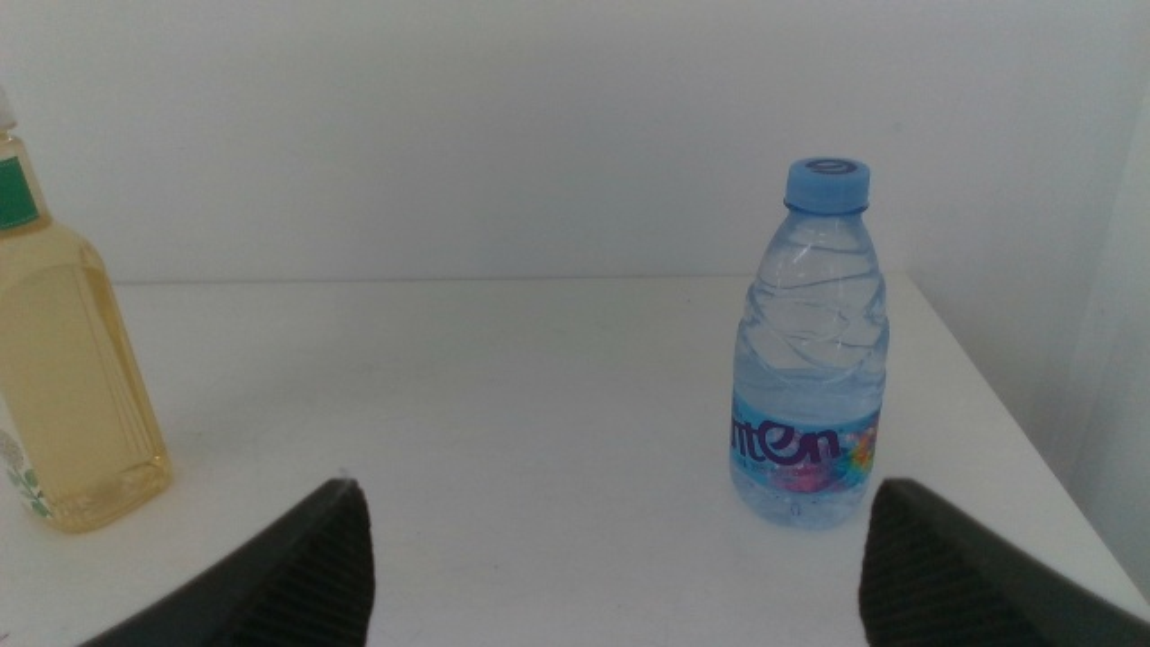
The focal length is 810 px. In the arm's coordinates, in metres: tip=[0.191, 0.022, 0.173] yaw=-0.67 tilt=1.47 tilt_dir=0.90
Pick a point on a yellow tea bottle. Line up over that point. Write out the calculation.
Yellow tea bottle: at (65, 360)
Going straight down, the gripper lands: below the picture
Error right in the picture ≈ -0.235 m
Error up in the picture ≈ 0.223 m
Picture right, in the arm's axes = (cos(yaw), sin(yaw)) = (cos(-0.67), sin(-0.67)) = (0.784, -0.621)
Picture up, in the arm's axes = (-sin(yaw), cos(yaw)) = (0.621, 0.784)
Move = error right × picture right + error up × picture up = -0.235 × (0.784, -0.621) + 0.223 × (0.621, 0.784) = (-0.046, 0.321) m
New position = tip + move = (0.191, 0.022) + (-0.046, 0.321) = (0.145, 0.343) m
Length of the move = √((-0.046)² + 0.321²) = 0.324 m
Lined up to begin with (within 0.02 m)? 0.324 ≥ 0.02, so no
